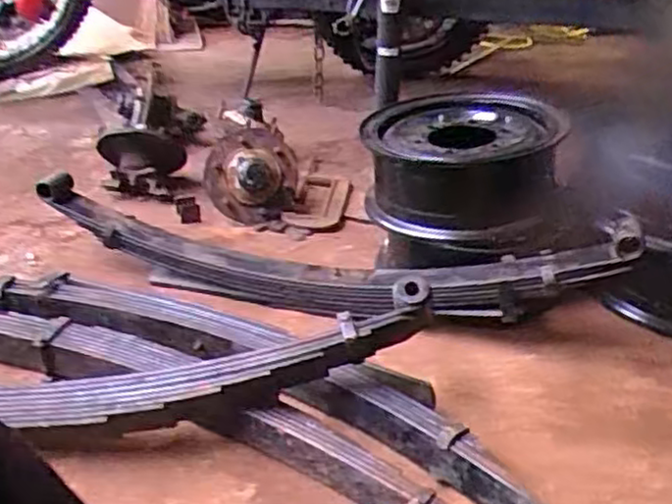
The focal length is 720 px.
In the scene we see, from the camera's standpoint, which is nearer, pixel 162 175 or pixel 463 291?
pixel 463 291

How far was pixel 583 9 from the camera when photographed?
176.0 centimetres

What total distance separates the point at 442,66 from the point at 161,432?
7.005 ft

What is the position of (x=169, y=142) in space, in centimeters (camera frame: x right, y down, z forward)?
(-42.9, -28.2, 185.3)

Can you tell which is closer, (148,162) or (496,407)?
(496,407)

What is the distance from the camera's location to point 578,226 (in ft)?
4.36

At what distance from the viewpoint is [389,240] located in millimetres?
1603

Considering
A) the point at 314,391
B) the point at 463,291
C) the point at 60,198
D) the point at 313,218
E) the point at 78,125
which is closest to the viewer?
the point at 314,391

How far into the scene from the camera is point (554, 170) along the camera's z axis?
1.33m

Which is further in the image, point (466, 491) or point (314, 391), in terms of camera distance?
point (314, 391)

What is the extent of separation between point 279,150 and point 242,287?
48.0 centimetres

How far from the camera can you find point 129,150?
1.91 meters

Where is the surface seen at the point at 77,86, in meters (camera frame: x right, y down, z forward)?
(-0.919, -0.589, 2.565)

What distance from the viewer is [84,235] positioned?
1712mm

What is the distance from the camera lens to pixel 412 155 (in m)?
1.40

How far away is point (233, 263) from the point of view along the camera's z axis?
4.882ft

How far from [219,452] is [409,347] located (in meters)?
0.41

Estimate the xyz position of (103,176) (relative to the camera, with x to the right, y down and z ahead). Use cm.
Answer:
(-62.9, -20.6, 194.6)

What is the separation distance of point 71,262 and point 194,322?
0.51 m

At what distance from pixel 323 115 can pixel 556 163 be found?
1.41 metres

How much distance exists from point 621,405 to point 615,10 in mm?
1012

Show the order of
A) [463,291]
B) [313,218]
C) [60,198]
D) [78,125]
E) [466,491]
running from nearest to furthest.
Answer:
1. [466,491]
2. [463,291]
3. [60,198]
4. [313,218]
5. [78,125]

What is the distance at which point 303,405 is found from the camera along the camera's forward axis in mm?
1192
